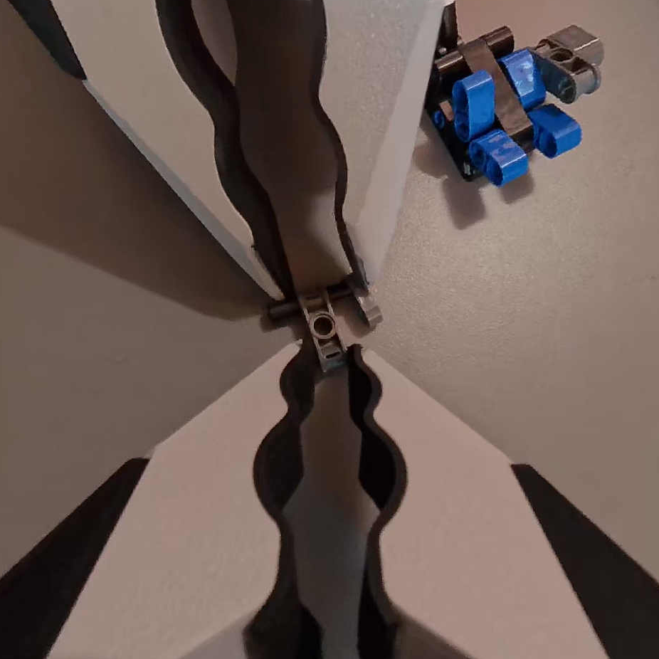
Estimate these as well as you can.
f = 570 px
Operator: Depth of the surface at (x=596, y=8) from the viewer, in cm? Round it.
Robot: About 19cm.
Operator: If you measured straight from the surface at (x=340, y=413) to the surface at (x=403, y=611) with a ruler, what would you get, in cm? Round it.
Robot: About 9cm.
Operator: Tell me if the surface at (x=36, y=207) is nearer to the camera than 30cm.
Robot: Yep.
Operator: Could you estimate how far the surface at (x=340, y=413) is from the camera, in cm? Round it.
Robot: About 15cm.
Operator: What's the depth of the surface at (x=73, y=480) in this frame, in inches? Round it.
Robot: About 6in.
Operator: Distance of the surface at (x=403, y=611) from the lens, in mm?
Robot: About 66mm.
